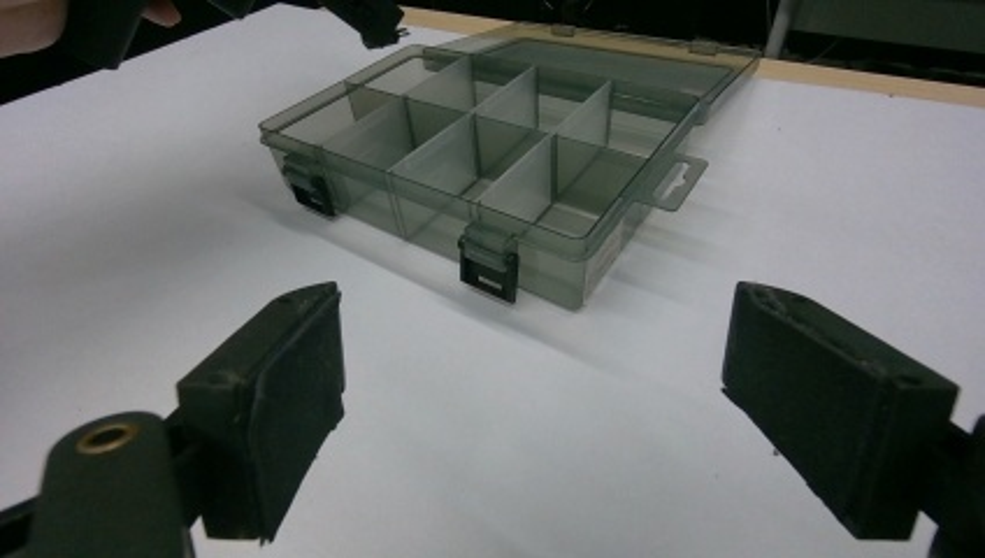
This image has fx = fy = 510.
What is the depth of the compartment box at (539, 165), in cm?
25.2
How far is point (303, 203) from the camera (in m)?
0.273
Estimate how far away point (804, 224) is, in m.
0.239
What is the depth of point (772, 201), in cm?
25.3
